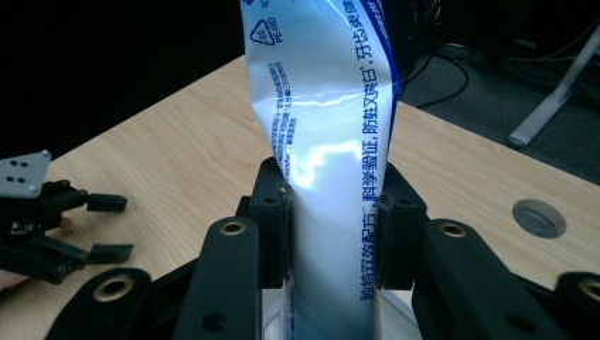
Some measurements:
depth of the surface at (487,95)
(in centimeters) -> 146.6 cm.
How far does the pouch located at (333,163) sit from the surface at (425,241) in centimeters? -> 2.8 cm.
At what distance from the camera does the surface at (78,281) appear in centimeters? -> 32.5 cm.
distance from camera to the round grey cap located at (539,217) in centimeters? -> 33.7 cm.
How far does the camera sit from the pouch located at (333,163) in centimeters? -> 7.8 cm.
